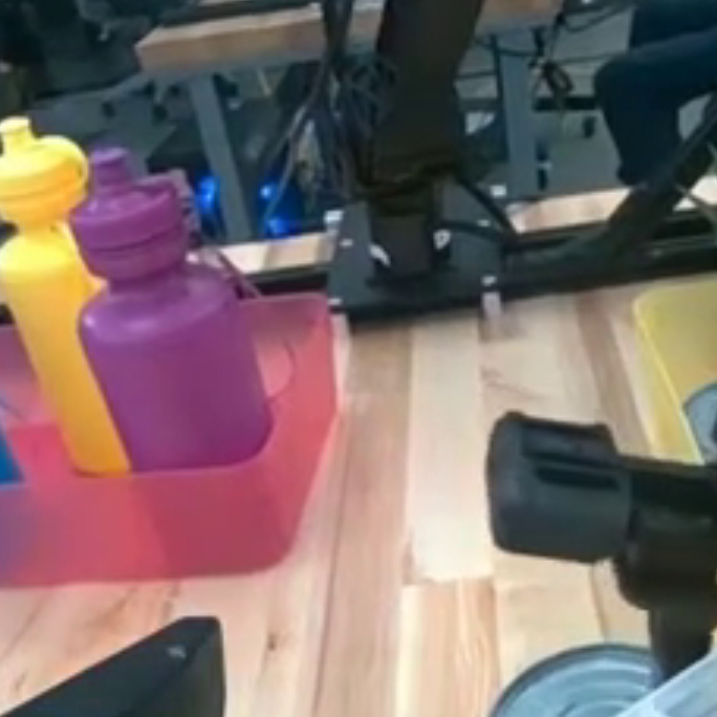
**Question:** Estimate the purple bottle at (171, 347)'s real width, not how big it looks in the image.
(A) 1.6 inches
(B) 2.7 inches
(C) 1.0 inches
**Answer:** B

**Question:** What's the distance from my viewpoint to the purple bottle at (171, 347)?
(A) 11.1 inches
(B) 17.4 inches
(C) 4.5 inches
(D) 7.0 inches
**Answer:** B

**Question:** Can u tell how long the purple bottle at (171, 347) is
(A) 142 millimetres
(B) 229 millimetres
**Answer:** A

